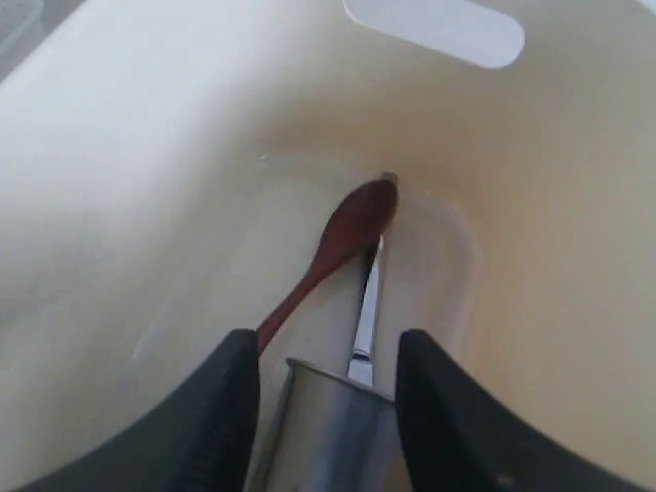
Query: The spot at <432, 69> nearer to the lens than the spot at <569, 36>?
Result: no
Query: Could you estimate how far the spot at <569, 115> is from the camera? Tell me briefly.
Result: Estimated at 0.199 m.
Query: In this picture, how far from the camera is the spot at <244, 188>? Answer in a sentence.
Result: I'd say 0.277 m.
Query: How far from the camera would you say the spot at <333, 81> is? Tell me briefly.
Result: 0.252 m, roughly.
Query: If you measured straight from the spot at <244, 188> to the spot at <569, 115> with a ruler, what would you get? Tell me briefly.
Result: Around 0.162 m, point to point.
Query: How far back from the lens is the spot at <500, 472>? Answer in a sentence.
Result: The depth is 0.065 m.
Query: If I'm looking through this camera, how far away is the spot at <329, 277>? Answer in a sentence.
Result: That's 0.261 m.
Query: How far would I have to move to get from the spot at <329, 277> to the spot at <432, 69> in a straight line? Tell me briefly.
Result: Looks like 0.112 m.
